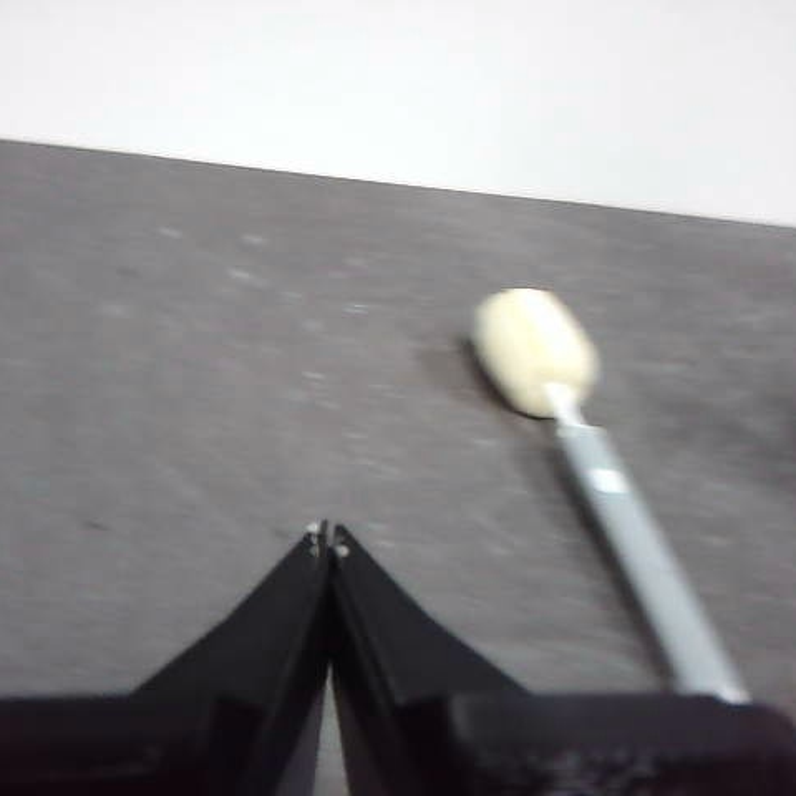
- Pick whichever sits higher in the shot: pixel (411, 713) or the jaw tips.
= the jaw tips
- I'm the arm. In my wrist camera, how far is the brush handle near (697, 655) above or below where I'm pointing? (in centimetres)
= 11.3 down
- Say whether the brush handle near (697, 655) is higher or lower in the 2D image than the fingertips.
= lower
